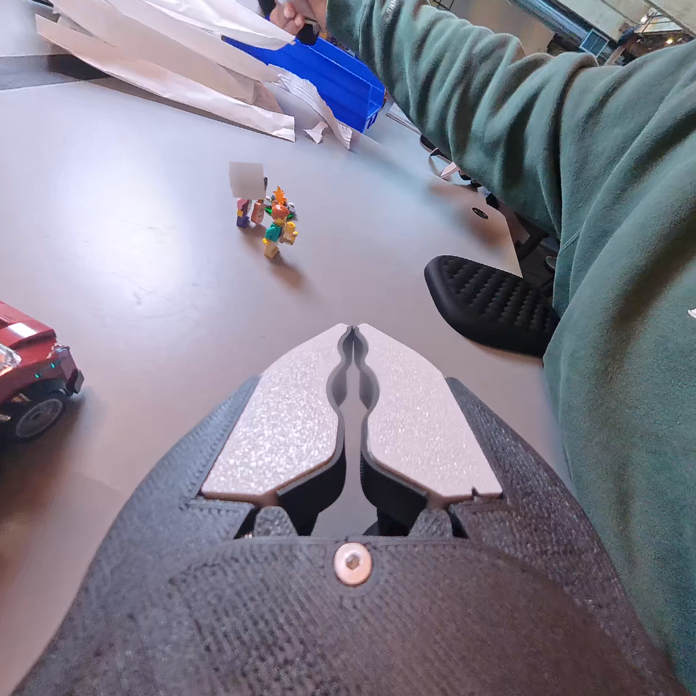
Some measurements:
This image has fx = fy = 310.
**Question:** If I drew a straight line from the grey bench @ (x=143, y=258) to the blue bin @ (x=329, y=77), how long would it be? Reply in plain English.
**Answer:** The distance is about 564 millimeters.

**Question:** which is nearer, the grey bench @ (x=143, y=258) or the dark red toy car @ (x=22, y=376)
Reply in plain English.
**Answer:** The dark red toy car, by the look of it.

**Question:** What's the camera depth reading for the blue bin @ (x=329, y=77)? Reply in plain English.
**Answer:** The blue bin @ (x=329, y=77) sits about 569 millimeters away.

